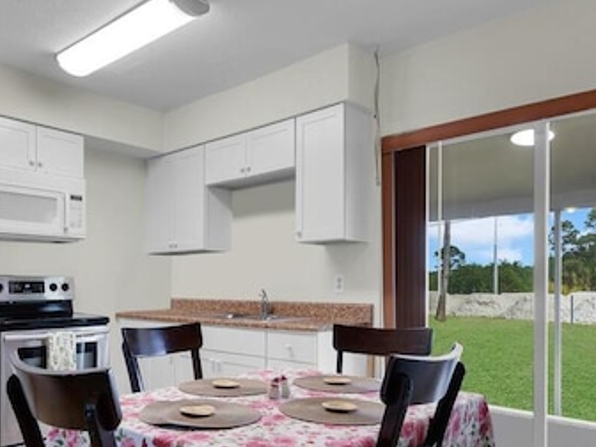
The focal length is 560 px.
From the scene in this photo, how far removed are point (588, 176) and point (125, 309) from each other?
3235mm

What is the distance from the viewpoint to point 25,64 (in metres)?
3.42

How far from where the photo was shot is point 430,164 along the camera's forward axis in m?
3.54

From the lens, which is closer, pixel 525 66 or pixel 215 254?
pixel 525 66

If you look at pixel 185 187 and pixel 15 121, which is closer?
pixel 15 121

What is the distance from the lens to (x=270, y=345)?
3374 millimetres

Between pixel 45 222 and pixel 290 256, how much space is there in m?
1.70

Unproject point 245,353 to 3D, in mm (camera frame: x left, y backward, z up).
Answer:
(343, -3490, -841)

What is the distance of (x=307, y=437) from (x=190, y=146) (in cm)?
330

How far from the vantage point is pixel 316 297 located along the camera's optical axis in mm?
3806

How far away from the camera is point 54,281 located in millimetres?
3786

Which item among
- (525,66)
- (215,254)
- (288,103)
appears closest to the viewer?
(525,66)

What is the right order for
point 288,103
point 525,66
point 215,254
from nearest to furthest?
point 525,66
point 288,103
point 215,254

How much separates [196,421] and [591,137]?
8.44 feet

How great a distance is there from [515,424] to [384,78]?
7.00 ft

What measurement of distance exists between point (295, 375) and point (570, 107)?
1909mm

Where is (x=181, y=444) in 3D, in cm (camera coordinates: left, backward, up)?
(25, -115, -48)

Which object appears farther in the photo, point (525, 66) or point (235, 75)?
point (235, 75)

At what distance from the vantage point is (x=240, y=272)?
429 centimetres

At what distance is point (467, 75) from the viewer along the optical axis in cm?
333

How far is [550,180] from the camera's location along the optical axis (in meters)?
3.09

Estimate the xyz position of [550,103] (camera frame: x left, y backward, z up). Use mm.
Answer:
(-1209, -3029, 562)

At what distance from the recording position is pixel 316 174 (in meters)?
3.52
